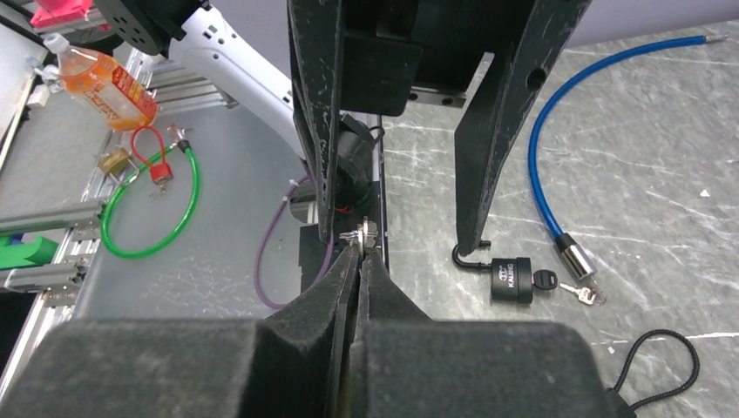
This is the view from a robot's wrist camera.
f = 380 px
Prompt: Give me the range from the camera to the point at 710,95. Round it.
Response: 23 inches.

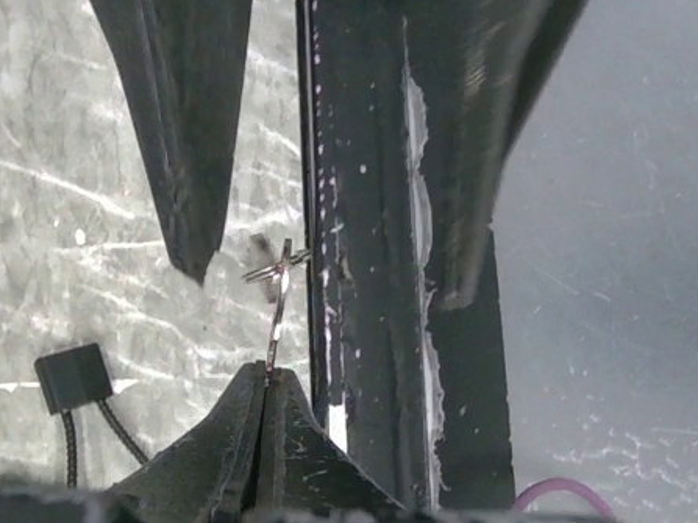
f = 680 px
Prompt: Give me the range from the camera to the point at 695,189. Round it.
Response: 20 inches.

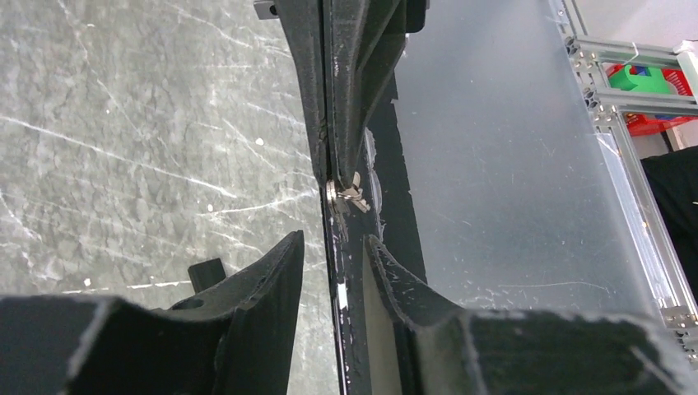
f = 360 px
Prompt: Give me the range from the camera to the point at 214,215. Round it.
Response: 17 inches.

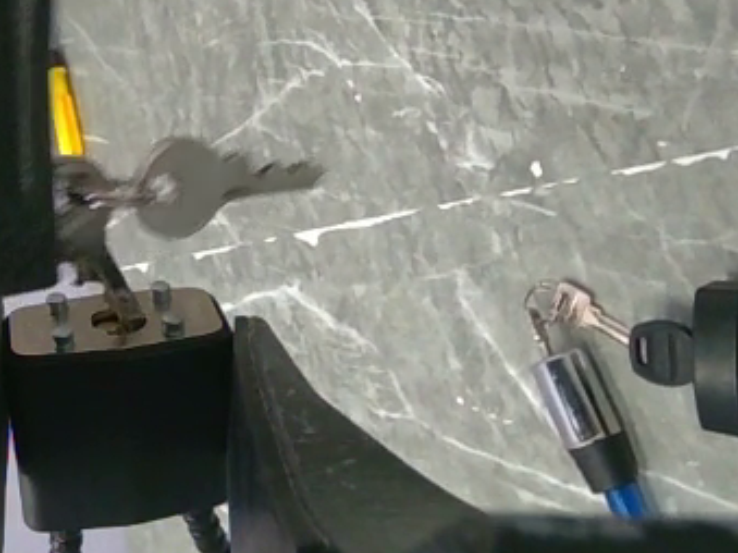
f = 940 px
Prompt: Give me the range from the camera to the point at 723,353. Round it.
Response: 15 inches.

